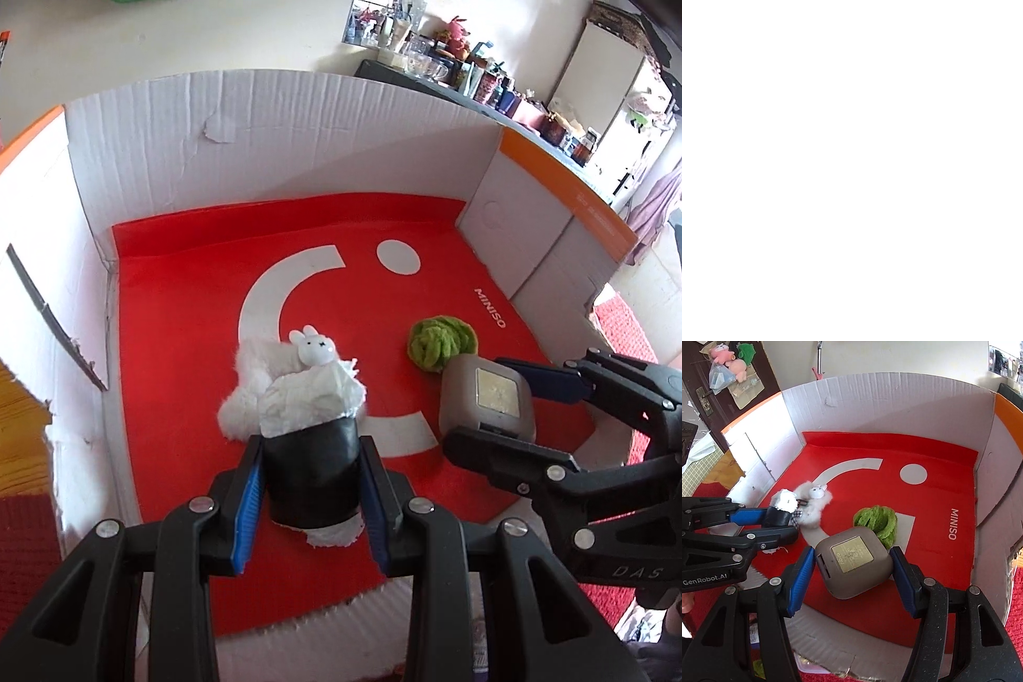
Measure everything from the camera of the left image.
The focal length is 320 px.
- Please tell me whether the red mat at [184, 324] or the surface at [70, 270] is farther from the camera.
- The red mat at [184, 324]
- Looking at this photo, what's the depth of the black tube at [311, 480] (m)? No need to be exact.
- 0.09 meters
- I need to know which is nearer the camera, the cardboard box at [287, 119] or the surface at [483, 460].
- The surface at [483, 460]
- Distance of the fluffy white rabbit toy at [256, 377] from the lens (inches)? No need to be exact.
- 5 inches
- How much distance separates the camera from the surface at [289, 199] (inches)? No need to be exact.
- 7 inches
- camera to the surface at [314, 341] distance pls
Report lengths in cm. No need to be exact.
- 13 centimeters
